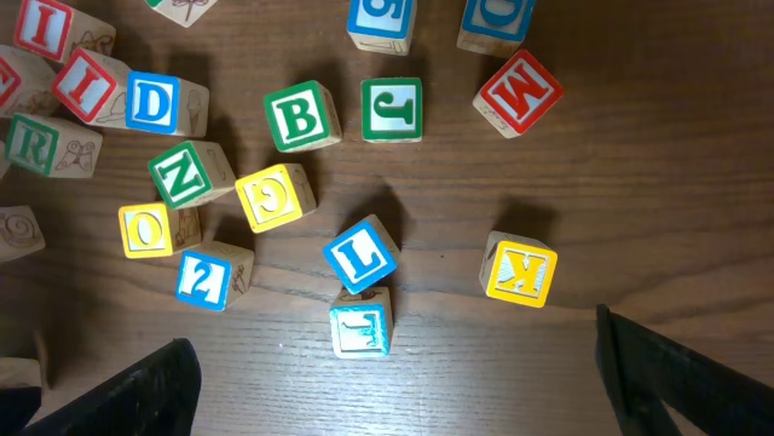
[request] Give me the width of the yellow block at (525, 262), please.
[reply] around 1.2 inches
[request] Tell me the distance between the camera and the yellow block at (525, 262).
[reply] around 7.8 inches
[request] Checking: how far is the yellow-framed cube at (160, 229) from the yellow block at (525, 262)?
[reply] around 7.7 inches
